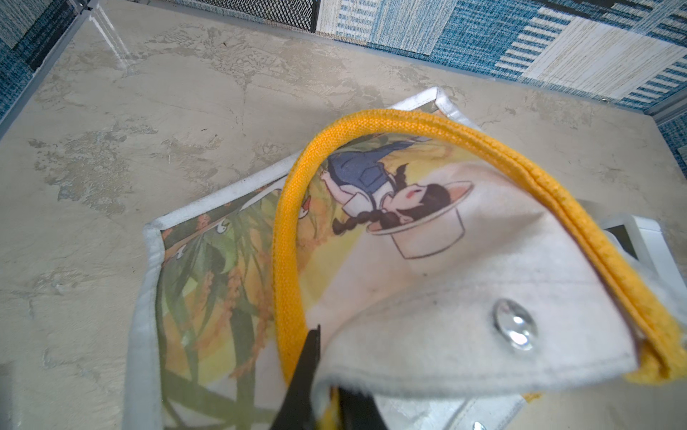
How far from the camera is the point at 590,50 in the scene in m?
0.467

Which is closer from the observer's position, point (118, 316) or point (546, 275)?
point (546, 275)

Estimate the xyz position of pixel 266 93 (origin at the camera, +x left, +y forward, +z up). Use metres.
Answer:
(0.102, 0.372, 0.167)

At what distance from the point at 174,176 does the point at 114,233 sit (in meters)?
0.085

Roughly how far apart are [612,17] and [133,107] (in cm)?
79.0

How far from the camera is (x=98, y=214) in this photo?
26.8 centimetres

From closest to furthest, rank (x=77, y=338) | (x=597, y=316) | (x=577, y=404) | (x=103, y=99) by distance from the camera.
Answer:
(x=597, y=316)
(x=77, y=338)
(x=577, y=404)
(x=103, y=99)

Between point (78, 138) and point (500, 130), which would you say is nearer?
point (78, 138)

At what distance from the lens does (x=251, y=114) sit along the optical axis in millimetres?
352

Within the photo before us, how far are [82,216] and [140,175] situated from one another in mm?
69

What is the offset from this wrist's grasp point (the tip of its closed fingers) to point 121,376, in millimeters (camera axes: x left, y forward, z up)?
(196, 127, -95)

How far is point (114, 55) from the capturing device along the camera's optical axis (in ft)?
1.159

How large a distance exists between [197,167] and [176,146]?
0.042m

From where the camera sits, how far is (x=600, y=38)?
45.0 centimetres

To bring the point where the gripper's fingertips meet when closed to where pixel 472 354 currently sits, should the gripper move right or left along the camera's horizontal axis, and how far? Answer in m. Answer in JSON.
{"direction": "right", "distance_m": 0.038}

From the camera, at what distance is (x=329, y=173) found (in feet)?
0.614

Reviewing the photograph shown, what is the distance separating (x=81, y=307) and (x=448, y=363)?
33.1 centimetres

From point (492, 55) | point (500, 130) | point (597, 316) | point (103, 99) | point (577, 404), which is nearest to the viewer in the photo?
point (597, 316)

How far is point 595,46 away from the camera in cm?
46.0

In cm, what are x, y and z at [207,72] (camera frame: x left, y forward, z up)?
(19.2, 36.9, 19.7)

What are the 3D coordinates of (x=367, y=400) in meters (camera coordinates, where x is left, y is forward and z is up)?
(-0.009, 0.061, -0.045)

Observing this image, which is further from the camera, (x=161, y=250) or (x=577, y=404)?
(x=577, y=404)

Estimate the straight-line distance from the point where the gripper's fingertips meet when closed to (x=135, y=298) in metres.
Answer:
0.254

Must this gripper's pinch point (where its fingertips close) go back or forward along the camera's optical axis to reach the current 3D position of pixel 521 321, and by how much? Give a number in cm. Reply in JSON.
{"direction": "back", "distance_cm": 3.0}

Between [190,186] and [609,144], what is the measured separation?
2.488 ft

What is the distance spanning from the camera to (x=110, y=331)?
0.233 metres

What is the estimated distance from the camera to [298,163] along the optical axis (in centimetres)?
16.1
